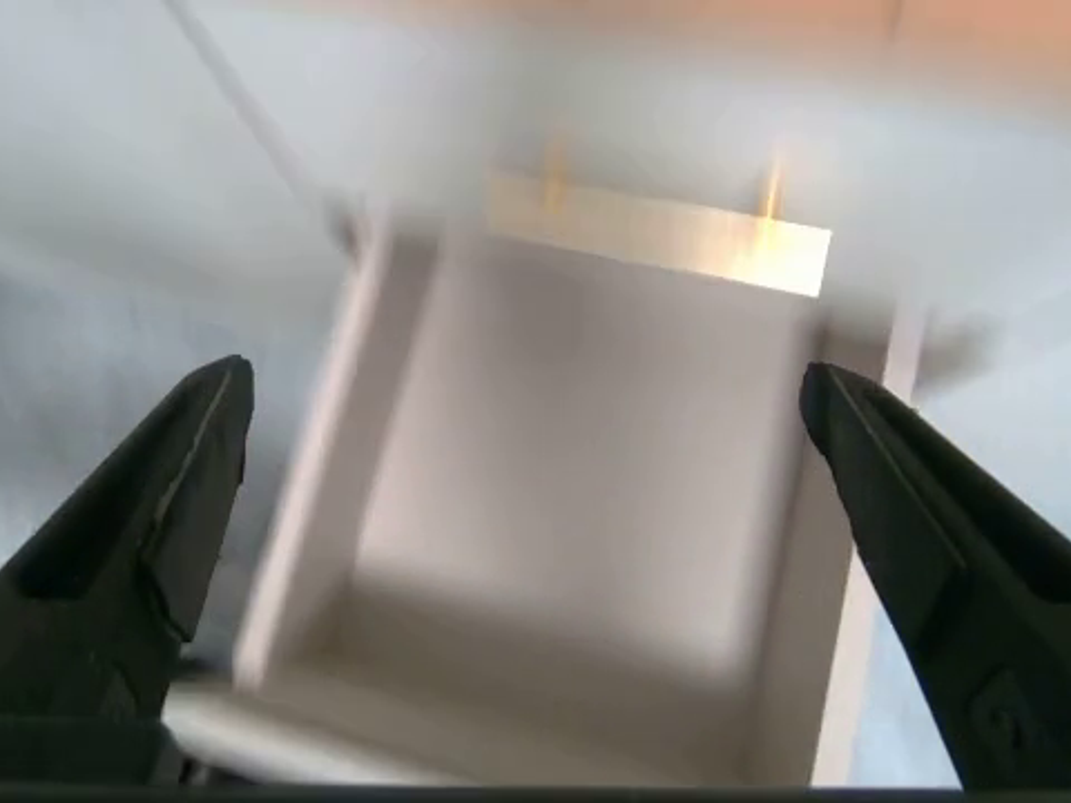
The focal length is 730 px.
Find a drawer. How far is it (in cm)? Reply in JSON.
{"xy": [550, 610], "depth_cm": 53.4}
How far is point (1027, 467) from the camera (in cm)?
57.8
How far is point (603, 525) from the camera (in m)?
0.533
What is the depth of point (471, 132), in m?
0.288
